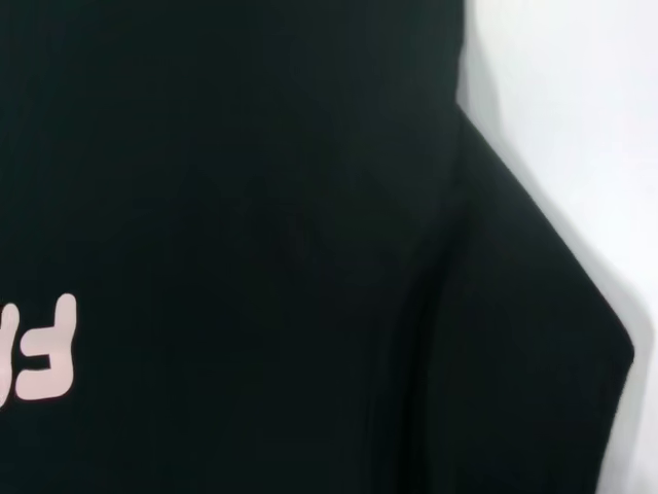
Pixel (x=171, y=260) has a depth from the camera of 10.8 inches.
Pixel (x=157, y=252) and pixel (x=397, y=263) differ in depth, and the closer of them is pixel (x=397, y=263).
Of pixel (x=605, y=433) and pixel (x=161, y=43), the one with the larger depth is pixel (x=161, y=43).
